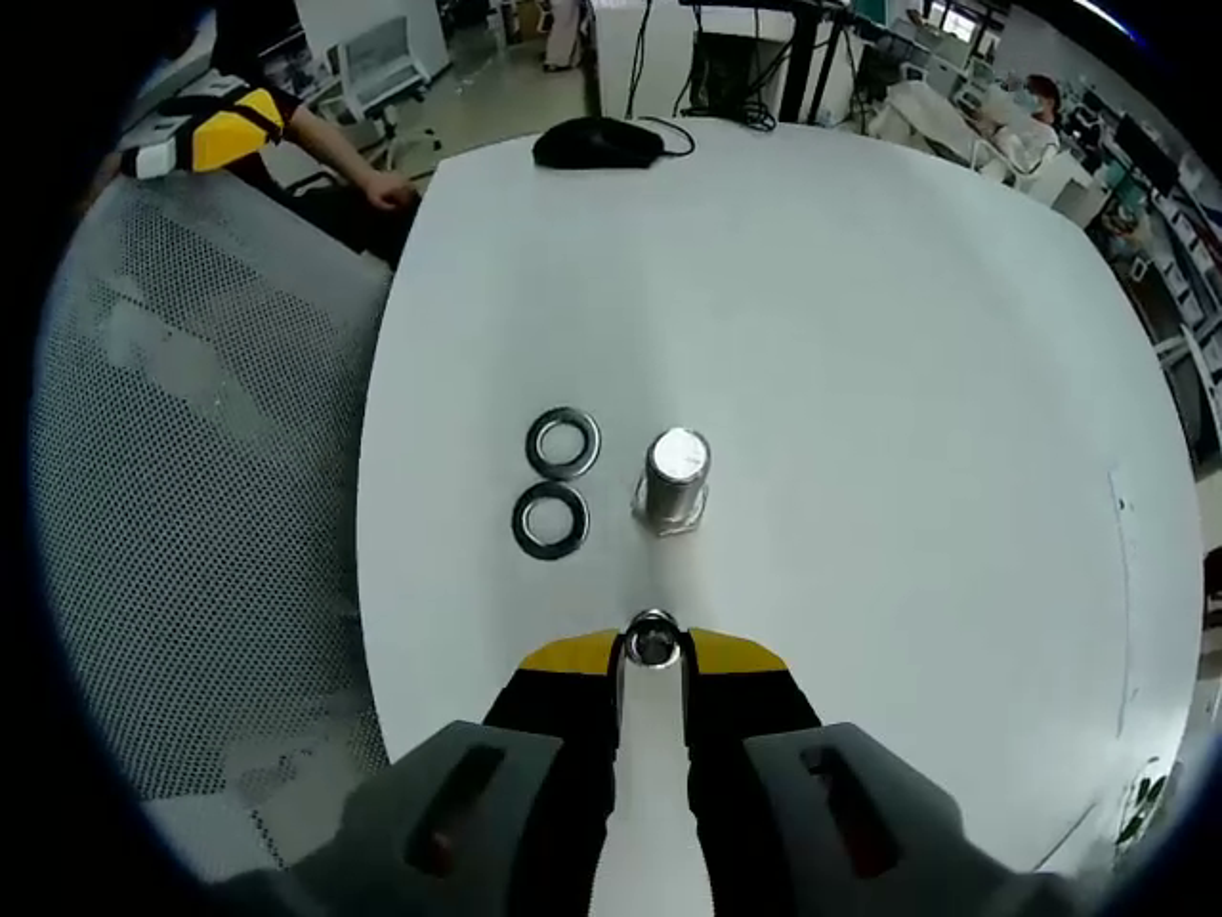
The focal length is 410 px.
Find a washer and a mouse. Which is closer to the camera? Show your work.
Washer: pixel (554, 419), depth ≈ 19.4 cm
Mouse: pixel (583, 142), depth ≈ 25.2 cm
Compare the depths: 19.4 < 25.2
Closer: washer
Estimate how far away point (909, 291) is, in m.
0.23
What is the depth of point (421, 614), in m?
0.16
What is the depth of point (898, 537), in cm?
17.0
